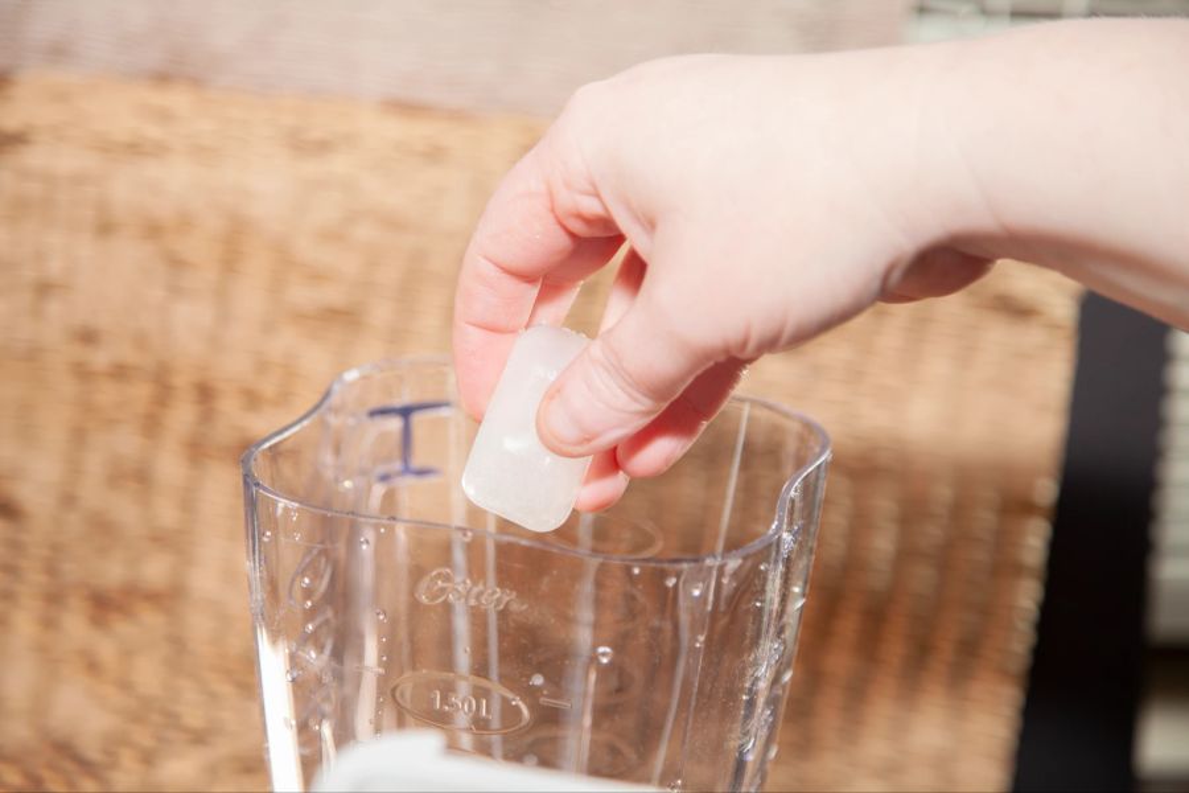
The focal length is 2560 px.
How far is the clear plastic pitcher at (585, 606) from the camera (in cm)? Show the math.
Edges: (249, 577), (810, 577)
Actual span ≈ 11.8 cm
Span in pixels = 810 − 249 = 561 px
Depth = focal length × actual span ÷ span in pixels = 2560 × 11.8 ÷ 561 = 53.8 cm
